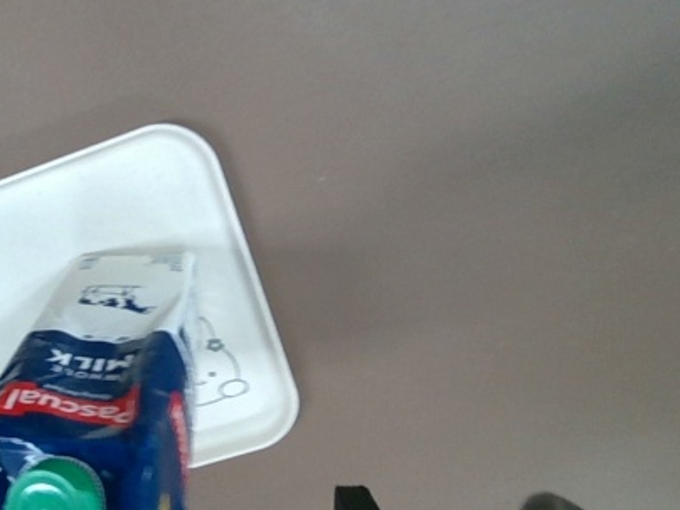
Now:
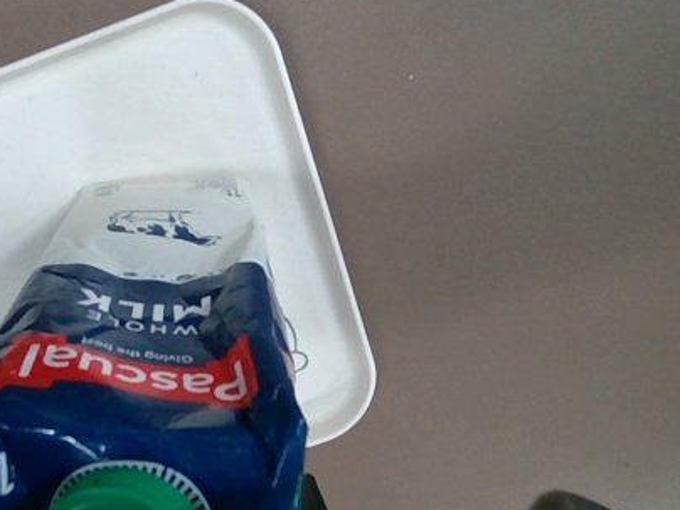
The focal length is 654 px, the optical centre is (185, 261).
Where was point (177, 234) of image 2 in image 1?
[125, 305]
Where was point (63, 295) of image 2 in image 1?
[39, 354]
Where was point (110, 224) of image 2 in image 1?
[81, 298]
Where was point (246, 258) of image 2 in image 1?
[163, 325]
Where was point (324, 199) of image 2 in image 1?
[256, 268]
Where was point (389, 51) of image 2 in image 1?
[304, 160]
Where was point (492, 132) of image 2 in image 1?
[386, 220]
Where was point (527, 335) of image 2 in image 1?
[421, 374]
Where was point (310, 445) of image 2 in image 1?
[249, 450]
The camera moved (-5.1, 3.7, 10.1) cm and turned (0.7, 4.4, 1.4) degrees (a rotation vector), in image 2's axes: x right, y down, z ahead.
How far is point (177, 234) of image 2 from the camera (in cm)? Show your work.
Same point in image 1: (125, 305)
Lens distortion: small
Without the rotation = (125, 305) rotated by (-0.7, -4.4, -1.4) degrees = (75, 316)
Shift in x = 75 - 177 = -102 px
Pixels from centre = 75 - 185 = -110 px
Depth = (focal length · move right - pixels from centre · move ahead) / shift = (654 · (-5.1) - (-110) · 10.1) / (-102) = (-3335.4 - (-1111)) / (-102) = -2224.4 / (-102) = 21.8 cm
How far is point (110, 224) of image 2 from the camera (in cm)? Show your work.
Same point in image 1: (81, 298)
Lens distortion: small
Without the rotation = (81, 298) rotated by (-0.7, -4.4, -1.4) degrees = (30, 310)
Shift in y = 310 - 224 = 86 px
Pixels from centre = 310 - 261 = 49 px
Depth = (focal length · move down - pixels from centre · move ahead) / shift = (654 · 3.7 - 49 · 10.1) / 86 = (2419.8 - 494.9) / 86 = 1924.9 / 86 = 22.4 cm
